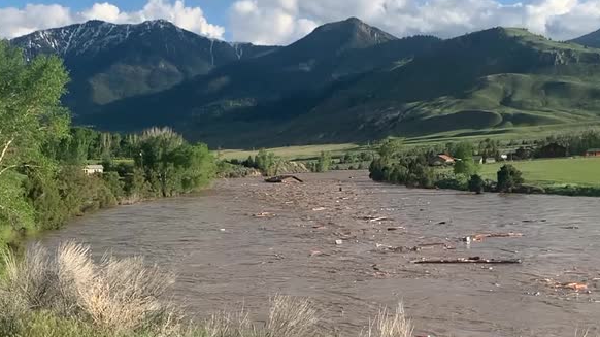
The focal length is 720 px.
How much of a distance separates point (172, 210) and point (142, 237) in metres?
23.1

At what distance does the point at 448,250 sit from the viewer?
39.3 meters

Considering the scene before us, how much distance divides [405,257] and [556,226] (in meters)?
17.7

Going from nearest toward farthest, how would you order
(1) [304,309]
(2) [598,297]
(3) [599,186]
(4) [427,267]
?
(1) [304,309] → (2) [598,297] → (4) [427,267] → (3) [599,186]

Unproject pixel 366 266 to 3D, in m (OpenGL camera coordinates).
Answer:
(3.17, -4.67, -34.32)

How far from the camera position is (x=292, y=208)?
7076cm

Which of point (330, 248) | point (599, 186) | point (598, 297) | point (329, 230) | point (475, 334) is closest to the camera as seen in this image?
point (475, 334)

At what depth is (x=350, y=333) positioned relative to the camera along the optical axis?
2116 cm

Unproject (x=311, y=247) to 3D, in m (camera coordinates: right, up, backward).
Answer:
(0.68, -4.56, -41.37)

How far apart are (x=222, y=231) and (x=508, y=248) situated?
67.7 feet

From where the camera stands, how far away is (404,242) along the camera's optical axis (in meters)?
43.1

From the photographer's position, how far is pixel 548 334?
21337 mm

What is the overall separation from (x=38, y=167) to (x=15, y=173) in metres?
0.79

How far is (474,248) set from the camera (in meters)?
39.9

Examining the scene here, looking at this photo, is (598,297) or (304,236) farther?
(304,236)

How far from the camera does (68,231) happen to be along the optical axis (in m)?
53.8

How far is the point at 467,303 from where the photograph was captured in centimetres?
2579

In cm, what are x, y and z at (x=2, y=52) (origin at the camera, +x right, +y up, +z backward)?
(-1025, 402, -2493)

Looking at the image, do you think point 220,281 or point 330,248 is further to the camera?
point 330,248

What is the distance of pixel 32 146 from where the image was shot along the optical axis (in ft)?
78.4

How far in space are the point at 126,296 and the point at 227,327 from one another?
221cm

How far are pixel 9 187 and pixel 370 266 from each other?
1725 centimetres

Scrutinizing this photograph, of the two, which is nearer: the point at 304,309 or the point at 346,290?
the point at 304,309
